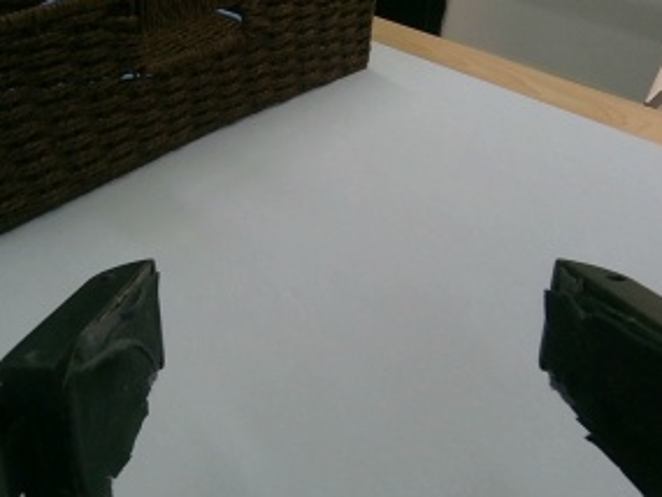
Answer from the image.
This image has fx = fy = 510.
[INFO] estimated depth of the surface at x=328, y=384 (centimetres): 24.4
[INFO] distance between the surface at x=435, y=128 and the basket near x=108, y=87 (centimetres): 24.4
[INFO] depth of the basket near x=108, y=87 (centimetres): 31.9
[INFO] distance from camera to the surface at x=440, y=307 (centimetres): 27.9
